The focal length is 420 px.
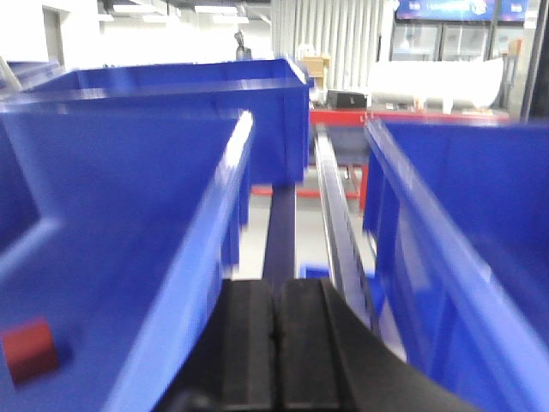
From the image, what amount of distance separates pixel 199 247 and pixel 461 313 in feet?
0.514

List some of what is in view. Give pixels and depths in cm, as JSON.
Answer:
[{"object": "red cube", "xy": [28, 350], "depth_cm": 35.2}, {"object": "dark blue crate", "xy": [111, 215], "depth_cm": 60.7}, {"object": "steel rail", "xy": [338, 224], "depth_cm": 67.0}]

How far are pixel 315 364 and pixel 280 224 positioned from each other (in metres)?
0.534

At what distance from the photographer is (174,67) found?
0.921 metres

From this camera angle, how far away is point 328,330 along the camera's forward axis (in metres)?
0.089

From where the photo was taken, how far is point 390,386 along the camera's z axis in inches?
2.72

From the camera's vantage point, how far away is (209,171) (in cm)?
57.5

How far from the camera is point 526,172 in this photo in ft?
1.867

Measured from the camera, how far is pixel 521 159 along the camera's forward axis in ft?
1.847

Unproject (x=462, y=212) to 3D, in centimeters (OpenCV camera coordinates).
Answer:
(26.2, 3.0, 59.1)

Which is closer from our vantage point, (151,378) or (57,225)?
(151,378)

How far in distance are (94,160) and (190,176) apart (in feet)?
0.427

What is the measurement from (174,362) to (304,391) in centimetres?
11.7

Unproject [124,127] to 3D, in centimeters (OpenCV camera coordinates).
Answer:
(-19.6, -8.3, 55.9)

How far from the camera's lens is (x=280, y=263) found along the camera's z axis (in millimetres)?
513

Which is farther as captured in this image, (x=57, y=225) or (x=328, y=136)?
(x=328, y=136)

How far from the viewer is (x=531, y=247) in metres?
0.584
